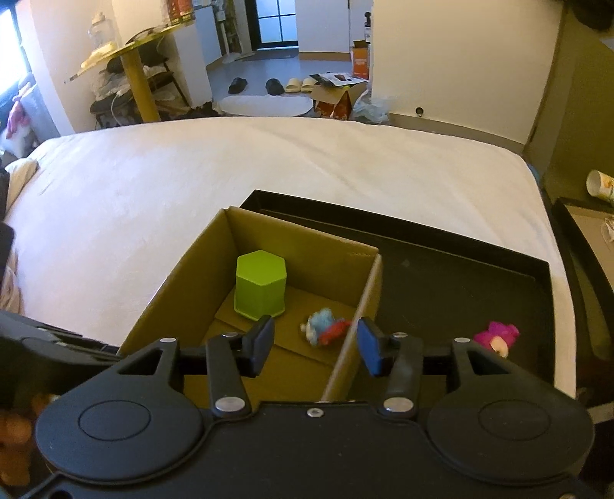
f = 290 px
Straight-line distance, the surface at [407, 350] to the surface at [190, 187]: 479 mm.
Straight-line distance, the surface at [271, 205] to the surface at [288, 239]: 149 mm.
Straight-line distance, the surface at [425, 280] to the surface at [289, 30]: 3325 mm.
